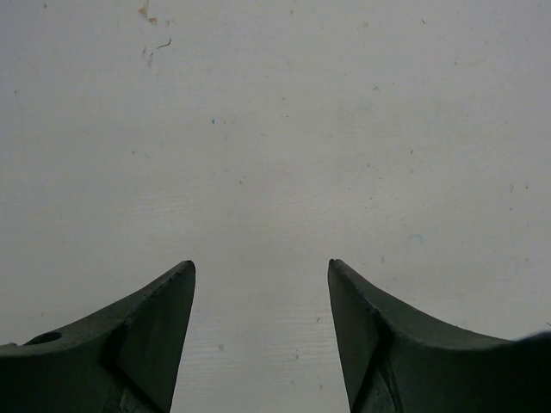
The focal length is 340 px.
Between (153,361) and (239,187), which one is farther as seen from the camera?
(239,187)

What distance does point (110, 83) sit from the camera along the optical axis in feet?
1.02

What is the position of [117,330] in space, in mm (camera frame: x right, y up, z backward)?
(-37, -28, -75)

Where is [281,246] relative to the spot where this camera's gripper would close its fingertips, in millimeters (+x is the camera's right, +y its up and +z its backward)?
(8, -9, -150)

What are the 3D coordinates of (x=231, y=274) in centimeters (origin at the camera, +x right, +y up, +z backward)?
(-4.4, -5.6, -29.3)

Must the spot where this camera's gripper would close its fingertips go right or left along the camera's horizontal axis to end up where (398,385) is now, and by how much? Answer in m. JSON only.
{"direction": "right", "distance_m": 0.032}

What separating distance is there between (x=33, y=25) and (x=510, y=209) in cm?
48.4

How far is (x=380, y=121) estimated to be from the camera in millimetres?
318

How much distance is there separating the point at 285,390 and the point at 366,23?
35.1 centimetres

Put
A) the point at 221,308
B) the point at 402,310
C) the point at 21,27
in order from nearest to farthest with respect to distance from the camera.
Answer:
the point at 402,310, the point at 221,308, the point at 21,27

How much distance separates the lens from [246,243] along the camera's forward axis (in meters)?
0.30

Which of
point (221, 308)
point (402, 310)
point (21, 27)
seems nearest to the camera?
point (402, 310)

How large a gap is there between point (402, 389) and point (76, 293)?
0.30m

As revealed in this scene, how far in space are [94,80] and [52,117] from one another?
5.1 centimetres

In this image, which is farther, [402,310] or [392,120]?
[392,120]

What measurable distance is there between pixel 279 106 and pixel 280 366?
233mm

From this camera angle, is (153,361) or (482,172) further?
(482,172)

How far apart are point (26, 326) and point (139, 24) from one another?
29.1 centimetres

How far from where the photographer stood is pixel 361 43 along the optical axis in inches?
12.89

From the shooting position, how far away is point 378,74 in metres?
0.32

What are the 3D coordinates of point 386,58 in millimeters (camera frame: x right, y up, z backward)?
(104, 147, -327)

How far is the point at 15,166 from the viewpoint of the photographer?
296 mm

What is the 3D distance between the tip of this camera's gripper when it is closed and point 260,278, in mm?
150

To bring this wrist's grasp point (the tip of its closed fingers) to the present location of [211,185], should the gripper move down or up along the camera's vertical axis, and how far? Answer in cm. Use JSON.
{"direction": "up", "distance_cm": 4.6}

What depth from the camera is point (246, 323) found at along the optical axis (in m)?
0.29

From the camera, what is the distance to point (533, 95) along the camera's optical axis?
329 mm

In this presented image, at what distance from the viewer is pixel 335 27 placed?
329mm
